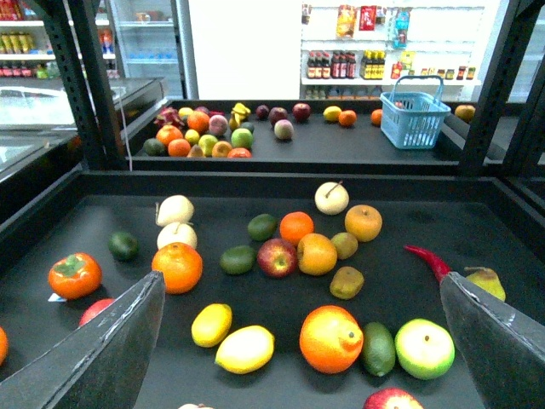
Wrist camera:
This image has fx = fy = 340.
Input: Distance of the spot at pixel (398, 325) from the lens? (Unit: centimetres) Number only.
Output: 59.7
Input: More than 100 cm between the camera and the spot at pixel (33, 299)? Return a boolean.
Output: False
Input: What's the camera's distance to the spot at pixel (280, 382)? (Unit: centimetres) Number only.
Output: 51.3
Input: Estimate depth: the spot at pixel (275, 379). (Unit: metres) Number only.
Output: 0.517
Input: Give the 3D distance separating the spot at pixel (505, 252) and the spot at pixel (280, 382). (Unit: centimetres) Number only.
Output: 60.6
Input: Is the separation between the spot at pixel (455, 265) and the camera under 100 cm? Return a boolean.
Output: True
